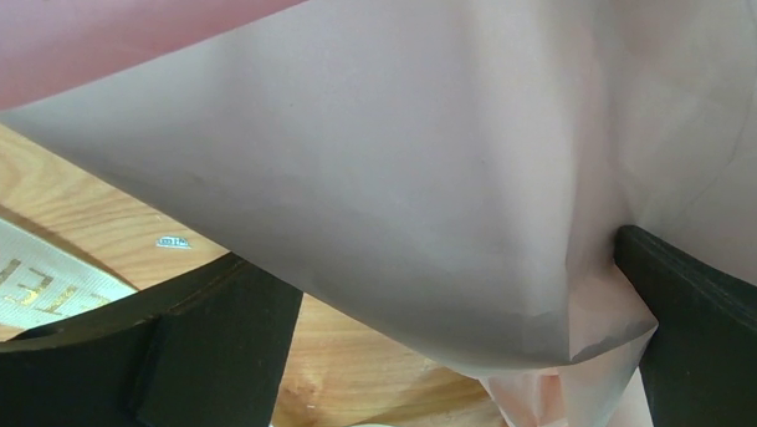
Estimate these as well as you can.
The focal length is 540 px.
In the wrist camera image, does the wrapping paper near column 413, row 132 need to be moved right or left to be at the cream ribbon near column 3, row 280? left
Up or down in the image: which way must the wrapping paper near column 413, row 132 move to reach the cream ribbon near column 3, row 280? down
